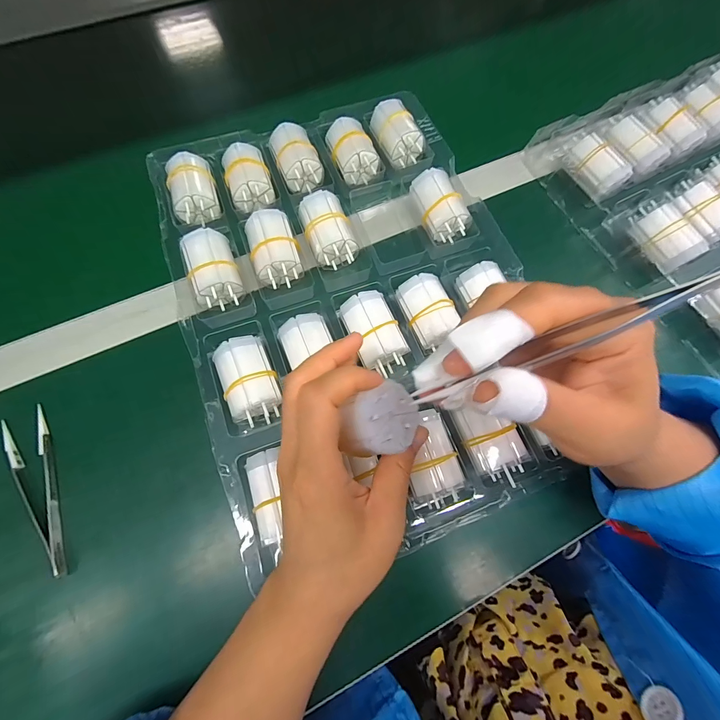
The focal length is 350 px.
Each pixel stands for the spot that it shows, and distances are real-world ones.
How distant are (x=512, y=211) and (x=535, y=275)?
0.254 ft

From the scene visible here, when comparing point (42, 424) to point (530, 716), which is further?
point (42, 424)

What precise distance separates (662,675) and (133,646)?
19.10 inches

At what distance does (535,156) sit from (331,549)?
42.0 cm

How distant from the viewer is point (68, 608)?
0.34m

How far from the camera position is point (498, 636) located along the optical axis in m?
0.24

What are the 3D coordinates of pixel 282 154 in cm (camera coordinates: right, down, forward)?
(-7.4, -19.6, 33.5)

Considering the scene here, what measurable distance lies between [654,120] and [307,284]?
0.41 meters

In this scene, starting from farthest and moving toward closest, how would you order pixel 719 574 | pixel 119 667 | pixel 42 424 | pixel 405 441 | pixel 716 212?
pixel 119 667, pixel 716 212, pixel 42 424, pixel 719 574, pixel 405 441

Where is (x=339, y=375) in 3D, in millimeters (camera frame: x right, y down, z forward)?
(-10, 7, 164)

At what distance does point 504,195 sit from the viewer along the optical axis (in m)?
0.40

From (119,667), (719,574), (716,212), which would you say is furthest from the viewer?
(119,667)

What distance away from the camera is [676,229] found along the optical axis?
316 millimetres

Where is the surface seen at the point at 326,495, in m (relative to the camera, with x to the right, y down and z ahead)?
(-0.015, 0.061, 0.158)

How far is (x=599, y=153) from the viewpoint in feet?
1.13

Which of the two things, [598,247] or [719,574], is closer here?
[719,574]

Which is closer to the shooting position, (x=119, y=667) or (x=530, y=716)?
(x=530, y=716)

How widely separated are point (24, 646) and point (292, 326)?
34.3 centimetres

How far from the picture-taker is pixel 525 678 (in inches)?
8.35

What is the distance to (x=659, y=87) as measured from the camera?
0.40 metres

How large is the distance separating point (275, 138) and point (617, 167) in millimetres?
333

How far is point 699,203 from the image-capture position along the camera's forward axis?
0.33 meters

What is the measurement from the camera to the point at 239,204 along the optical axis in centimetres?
33.0
